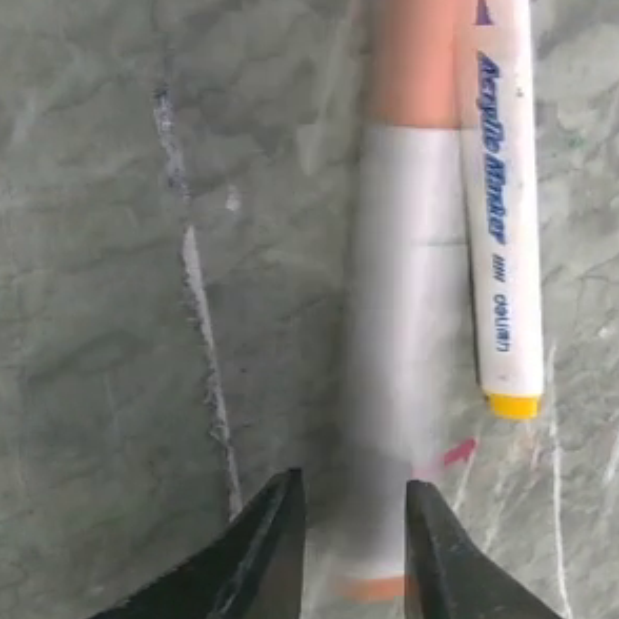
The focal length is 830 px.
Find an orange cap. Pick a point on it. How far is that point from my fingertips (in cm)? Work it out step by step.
Where the fingertips would meet: at (358, 497), depth: about 14.9 cm
Orange cap: at (415, 36), depth: about 13.5 cm
Ahead = object depth - fingertip depth = 13.5 - 14.9 = -1.4 cm
Right of the fingertips: about 1.0 cm
Down from the fingertips: about -7.7 cm
Distance = sqrt(ahead^2 + right^2 + down^2) = sqrt((-1.4)^2 + 1.0^2 + (-7.7)^2) = 7.9 cm
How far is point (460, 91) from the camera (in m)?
0.143
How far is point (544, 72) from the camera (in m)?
0.155
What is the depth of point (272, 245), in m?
0.139
